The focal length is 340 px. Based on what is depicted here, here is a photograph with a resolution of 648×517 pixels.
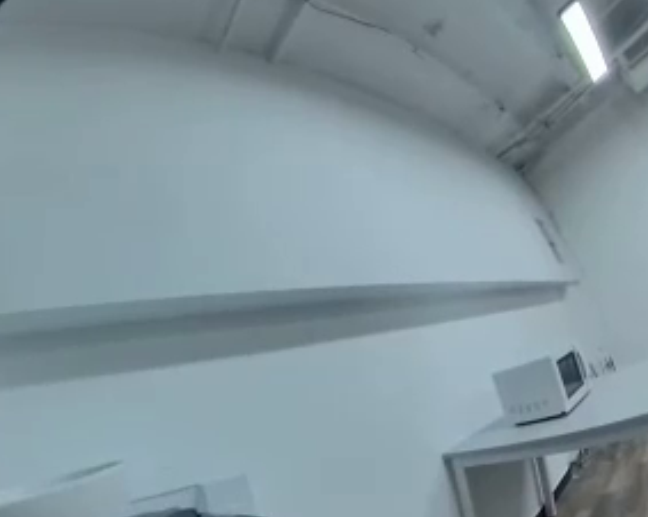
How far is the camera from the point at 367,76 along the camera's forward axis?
2.534 metres

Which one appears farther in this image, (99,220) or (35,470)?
(99,220)

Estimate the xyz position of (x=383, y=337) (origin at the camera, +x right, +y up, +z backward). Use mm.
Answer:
(263, -328, -1517)

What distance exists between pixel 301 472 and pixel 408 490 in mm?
515

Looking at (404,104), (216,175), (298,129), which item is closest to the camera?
(216,175)

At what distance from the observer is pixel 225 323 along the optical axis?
3.530ft

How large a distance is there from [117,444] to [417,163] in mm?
2344

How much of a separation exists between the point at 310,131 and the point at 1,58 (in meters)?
1.438

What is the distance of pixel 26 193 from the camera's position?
73.8 cm

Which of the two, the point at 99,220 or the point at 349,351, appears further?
the point at 349,351

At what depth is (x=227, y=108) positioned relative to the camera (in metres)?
1.514

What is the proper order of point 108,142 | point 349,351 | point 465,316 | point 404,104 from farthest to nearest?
point 404,104
point 465,316
point 349,351
point 108,142

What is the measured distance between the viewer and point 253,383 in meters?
1.020

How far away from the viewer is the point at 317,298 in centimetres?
129.8

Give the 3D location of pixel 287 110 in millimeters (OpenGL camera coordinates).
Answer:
(-154, 758, -1800)

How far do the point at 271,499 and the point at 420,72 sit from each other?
9.606 feet

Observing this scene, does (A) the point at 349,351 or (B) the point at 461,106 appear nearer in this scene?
(A) the point at 349,351

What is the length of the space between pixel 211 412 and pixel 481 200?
269.9 centimetres

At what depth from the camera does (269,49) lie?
2.013 meters

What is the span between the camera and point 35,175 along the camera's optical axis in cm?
78.7

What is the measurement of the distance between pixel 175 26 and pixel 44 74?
832 millimetres

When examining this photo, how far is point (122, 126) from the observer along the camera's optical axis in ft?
3.586

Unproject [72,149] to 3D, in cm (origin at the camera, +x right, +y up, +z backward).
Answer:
(-75.6, 39.5, -91.3)
